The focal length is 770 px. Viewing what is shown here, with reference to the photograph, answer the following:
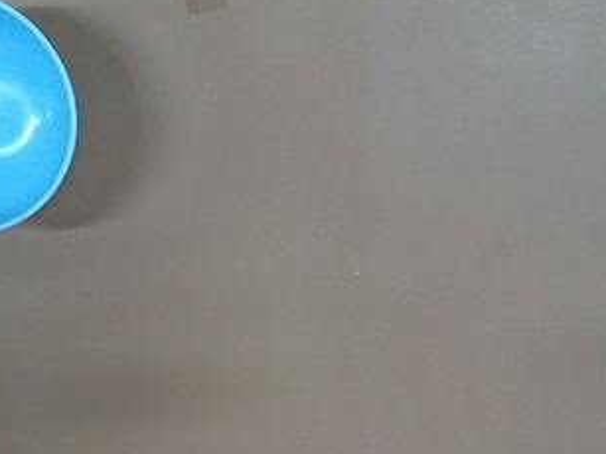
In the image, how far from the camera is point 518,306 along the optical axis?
1.677ft

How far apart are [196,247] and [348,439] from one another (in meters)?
0.169

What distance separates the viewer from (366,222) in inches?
19.63

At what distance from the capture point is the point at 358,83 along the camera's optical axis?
48.6 centimetres

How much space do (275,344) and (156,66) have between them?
19.3cm

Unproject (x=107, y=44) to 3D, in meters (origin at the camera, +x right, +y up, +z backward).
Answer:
(-0.120, 0.111, -0.477)

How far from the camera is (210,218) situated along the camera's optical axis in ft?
1.622

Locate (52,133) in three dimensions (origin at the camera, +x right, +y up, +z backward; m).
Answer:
(-0.151, 0.056, -0.463)

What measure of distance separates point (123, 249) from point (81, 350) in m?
0.076

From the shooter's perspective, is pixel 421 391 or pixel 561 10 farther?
pixel 421 391

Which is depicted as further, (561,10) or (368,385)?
(368,385)

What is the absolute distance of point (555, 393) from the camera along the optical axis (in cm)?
52.1

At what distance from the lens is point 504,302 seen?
51.0 cm

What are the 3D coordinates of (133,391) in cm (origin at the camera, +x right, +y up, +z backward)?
(-11.6, -11.3, -51.0)

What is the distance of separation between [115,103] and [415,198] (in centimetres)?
19.8

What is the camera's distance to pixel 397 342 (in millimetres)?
512

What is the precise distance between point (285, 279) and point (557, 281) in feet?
0.589

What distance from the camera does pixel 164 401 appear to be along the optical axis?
0.512m

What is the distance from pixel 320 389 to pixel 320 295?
0.066 metres

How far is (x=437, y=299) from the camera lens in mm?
508
